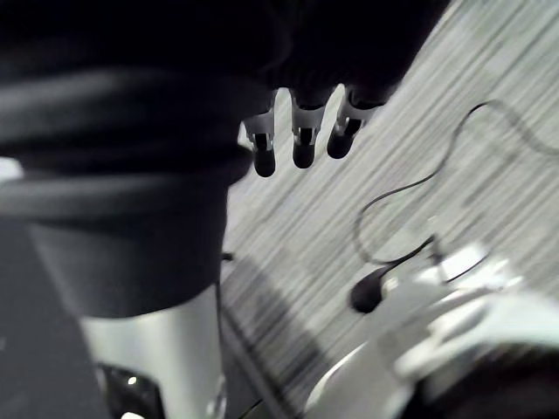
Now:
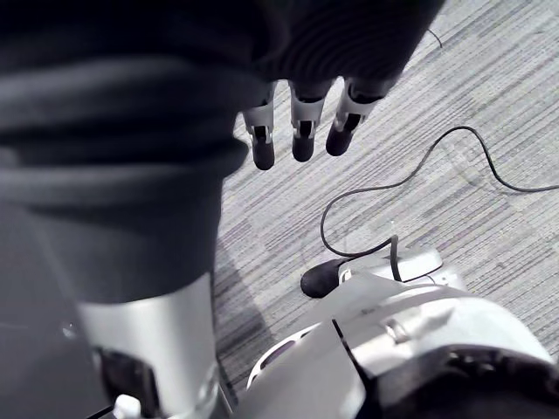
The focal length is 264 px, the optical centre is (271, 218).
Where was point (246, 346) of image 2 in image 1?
[309, 374]
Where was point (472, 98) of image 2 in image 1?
[490, 69]
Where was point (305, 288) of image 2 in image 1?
[355, 305]
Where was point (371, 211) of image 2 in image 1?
[406, 212]
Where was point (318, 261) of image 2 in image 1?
[361, 275]
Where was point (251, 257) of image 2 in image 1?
[296, 282]
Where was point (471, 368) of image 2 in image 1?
moved
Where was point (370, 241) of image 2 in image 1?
[412, 243]
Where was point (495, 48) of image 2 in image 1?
[500, 12]
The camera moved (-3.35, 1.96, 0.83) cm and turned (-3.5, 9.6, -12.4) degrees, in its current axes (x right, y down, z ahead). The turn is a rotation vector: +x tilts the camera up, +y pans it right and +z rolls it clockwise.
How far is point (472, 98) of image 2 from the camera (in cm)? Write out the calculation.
Same point in image 1: (490, 69)
Lens distortion: small
With the camera's turn undone = (490, 69) rotated by (3.5, -9.6, 12.4) degrees = (454, 109)
Shift in x = 454 - 472 = -18 px
Pixels from centre = 454 - 271 = 183 px
Depth = (focal length × move right - pixels from centre × move ahead) / shift = (264 × (-3.35) - 183 × 0.83) / (-18) = (-884.4 - 151.89) / (-18) = -1036.29 / (-18) = 57.6 cm
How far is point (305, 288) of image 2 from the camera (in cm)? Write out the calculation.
Same point in image 1: (355, 305)
Lens distortion: small
With the camera's turn undone = (355, 305) rotated by (3.5, -9.6, 12.4) degrees = (290, 296)
Shift in x = 290 - 305 = -15 px
Pixels from centre = 290 - 271 = 19 px
Depth = (focal length × move right - pixels from centre × move ahead) / shift = (264 × (-3.35) - 19 × 0.83) / (-15) = (-884.4 - 15.77) / (-15) = -900.17 / (-15) = 60.0 cm
